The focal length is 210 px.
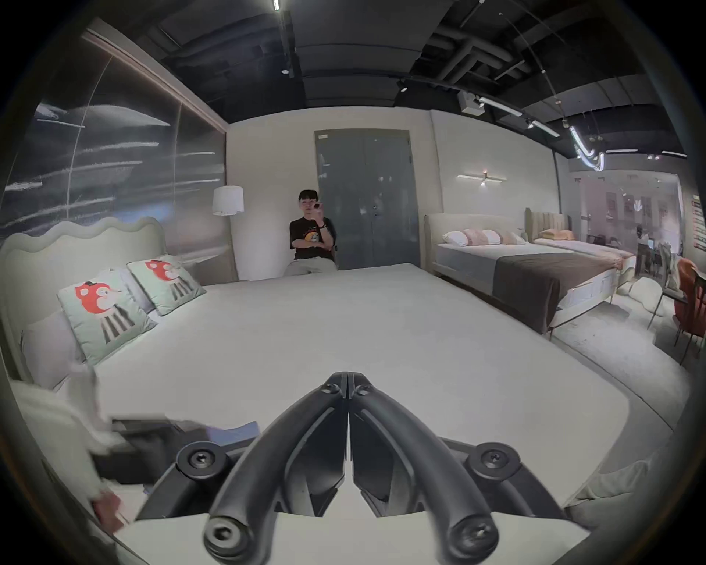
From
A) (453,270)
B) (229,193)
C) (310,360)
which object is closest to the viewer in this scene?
(310,360)

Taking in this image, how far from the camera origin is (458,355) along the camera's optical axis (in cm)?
41.5

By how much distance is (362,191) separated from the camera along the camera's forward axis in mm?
2800

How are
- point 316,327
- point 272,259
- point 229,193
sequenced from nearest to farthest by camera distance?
point 316,327 → point 229,193 → point 272,259

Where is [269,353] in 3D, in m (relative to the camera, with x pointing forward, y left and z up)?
(0.494, 0.216, -0.180)

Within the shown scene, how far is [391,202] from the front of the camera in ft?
9.438

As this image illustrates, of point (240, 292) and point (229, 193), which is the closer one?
point (240, 292)

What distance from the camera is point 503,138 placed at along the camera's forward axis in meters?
2.681

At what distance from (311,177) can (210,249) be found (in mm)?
1656

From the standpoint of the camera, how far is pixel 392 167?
2745 mm

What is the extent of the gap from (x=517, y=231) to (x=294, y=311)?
4.065 metres

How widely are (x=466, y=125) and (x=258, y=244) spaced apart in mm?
3984

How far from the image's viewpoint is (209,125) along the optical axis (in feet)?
6.006

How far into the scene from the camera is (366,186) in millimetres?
2785

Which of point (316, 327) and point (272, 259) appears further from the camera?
point (272, 259)

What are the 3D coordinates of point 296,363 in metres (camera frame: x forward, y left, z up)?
(0.452, 0.130, -0.184)

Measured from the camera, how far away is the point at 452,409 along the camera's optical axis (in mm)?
278

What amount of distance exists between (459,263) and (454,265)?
101 millimetres

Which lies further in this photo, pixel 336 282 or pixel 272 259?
pixel 272 259

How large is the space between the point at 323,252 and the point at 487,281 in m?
1.584

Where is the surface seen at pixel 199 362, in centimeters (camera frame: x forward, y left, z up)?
(44.4, 41.7, -21.3)

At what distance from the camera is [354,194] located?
2797 mm

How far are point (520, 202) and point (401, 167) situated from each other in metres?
2.562
